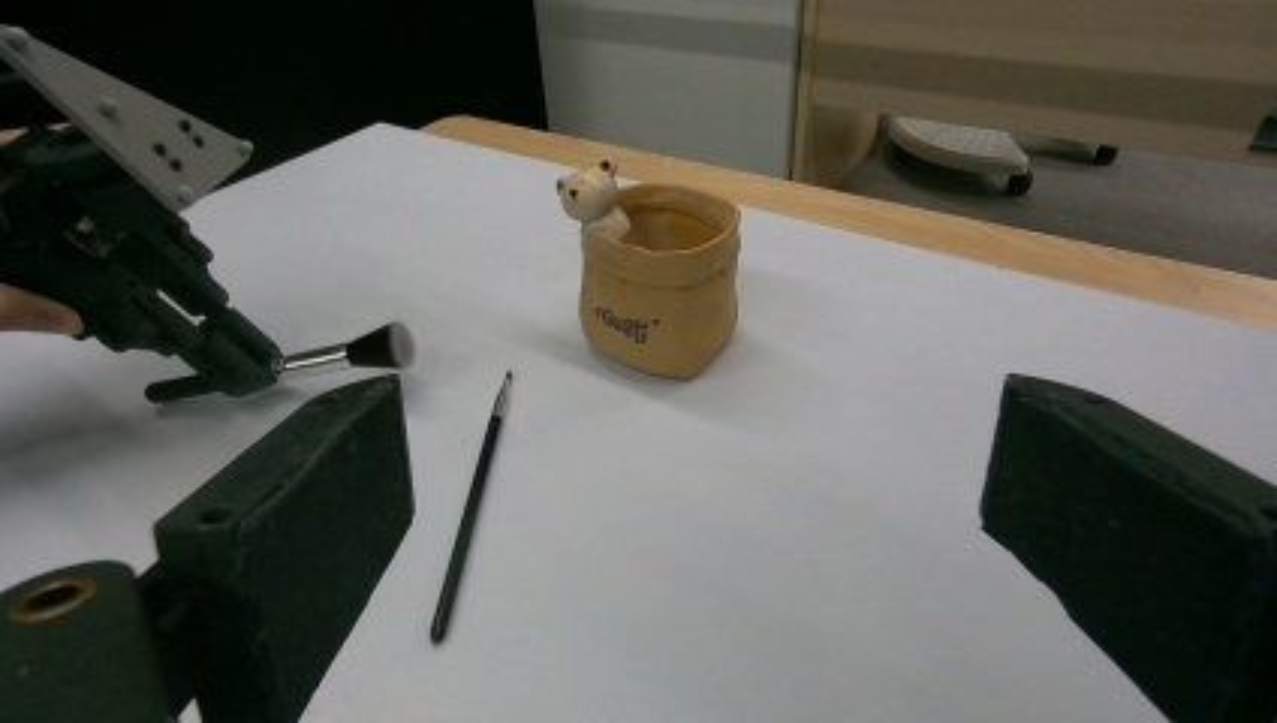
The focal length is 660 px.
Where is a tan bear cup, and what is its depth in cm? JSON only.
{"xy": [658, 272], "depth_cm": 29.6}
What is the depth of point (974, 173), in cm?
187.4
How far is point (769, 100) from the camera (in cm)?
152.1
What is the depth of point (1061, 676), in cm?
21.2
